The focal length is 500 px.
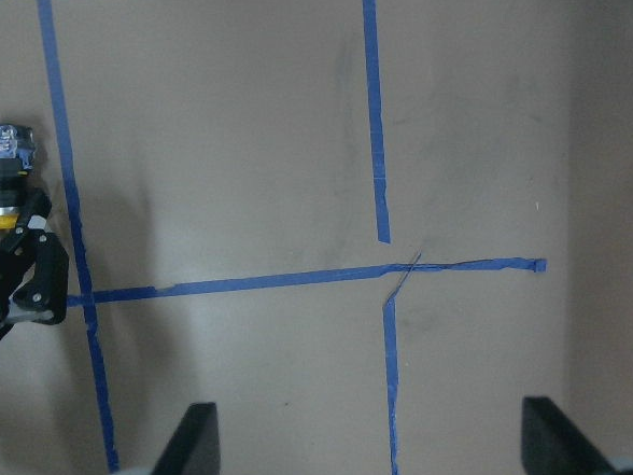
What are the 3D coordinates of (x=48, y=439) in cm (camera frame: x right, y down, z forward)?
(-22.5, 17.0, 42.5)

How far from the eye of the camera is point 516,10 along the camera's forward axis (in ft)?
1.24

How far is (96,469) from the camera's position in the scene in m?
0.43

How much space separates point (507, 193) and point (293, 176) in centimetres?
17.4

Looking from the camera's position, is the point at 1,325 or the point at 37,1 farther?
the point at 37,1

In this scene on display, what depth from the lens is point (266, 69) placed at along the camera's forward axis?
1.250ft

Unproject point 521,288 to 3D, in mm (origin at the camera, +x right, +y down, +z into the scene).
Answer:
(172, 42, 416)

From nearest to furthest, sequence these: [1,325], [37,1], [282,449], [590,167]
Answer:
[1,325] < [37,1] < [590,167] < [282,449]

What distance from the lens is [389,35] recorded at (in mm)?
379

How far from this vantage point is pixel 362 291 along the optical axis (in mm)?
412

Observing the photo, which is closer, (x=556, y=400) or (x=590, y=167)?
(x=590, y=167)

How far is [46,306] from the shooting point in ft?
1.03

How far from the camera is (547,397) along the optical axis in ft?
1.42

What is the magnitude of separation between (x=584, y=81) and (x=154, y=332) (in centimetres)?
40.0

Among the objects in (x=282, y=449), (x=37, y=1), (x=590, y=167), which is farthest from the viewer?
(x=282, y=449)

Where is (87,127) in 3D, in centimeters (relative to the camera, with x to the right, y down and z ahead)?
(-17.5, -8.4, 38.5)

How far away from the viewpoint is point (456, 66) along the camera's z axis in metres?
0.38

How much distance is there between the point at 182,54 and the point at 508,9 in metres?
0.25

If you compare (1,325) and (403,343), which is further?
(403,343)

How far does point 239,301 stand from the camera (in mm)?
410

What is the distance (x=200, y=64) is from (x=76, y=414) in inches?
11.94

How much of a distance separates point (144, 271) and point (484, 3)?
33.8 cm

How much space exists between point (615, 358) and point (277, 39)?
0.39m
